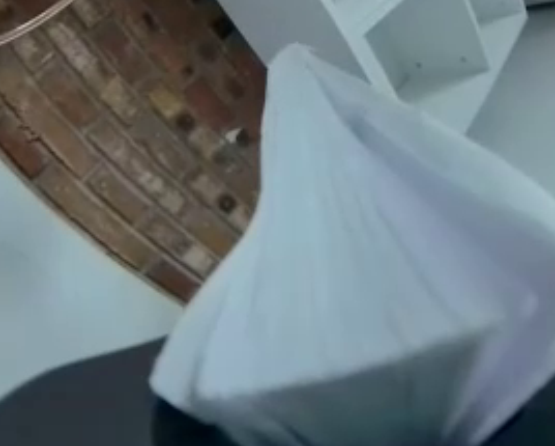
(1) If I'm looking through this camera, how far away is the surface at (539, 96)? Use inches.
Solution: 22.9in.
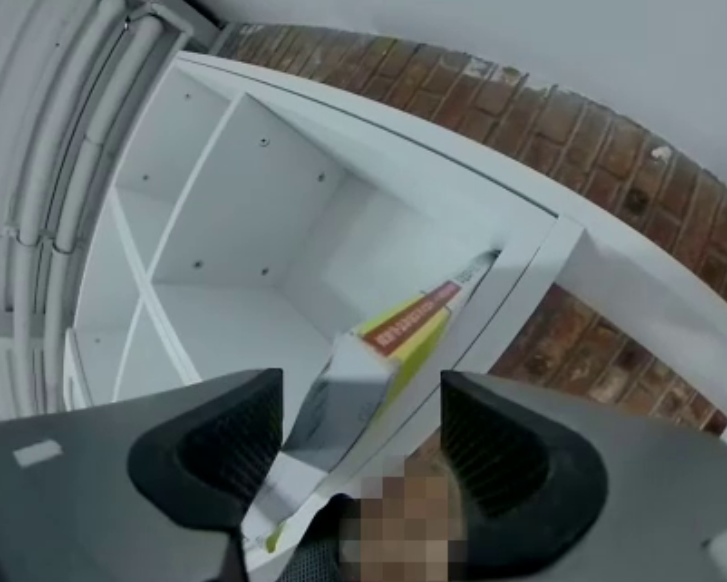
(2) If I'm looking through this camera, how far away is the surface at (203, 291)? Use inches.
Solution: 14.9in.
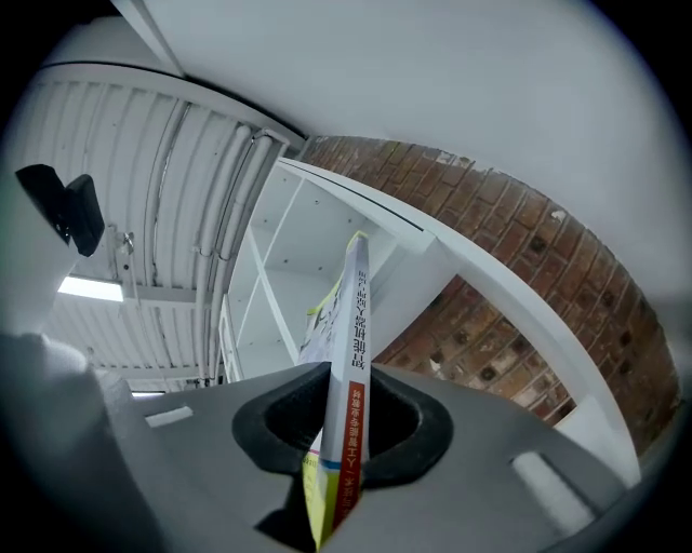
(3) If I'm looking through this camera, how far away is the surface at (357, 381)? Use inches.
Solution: 3.0in.
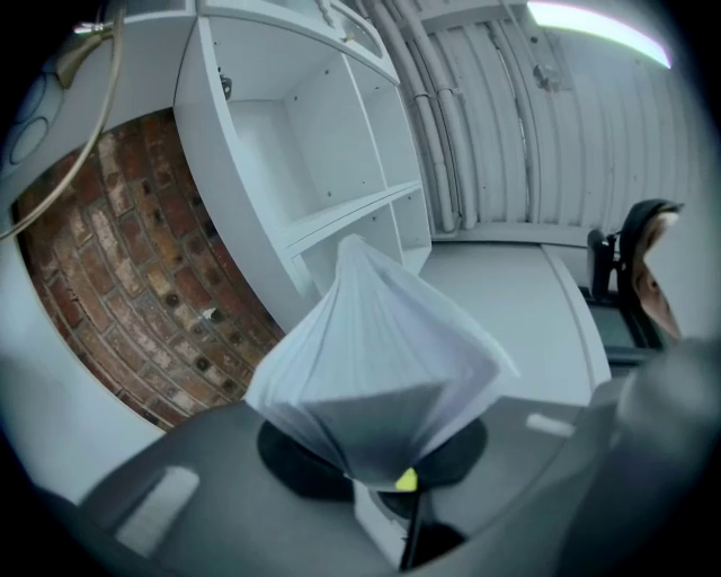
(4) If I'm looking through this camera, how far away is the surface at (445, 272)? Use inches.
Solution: 37.5in.
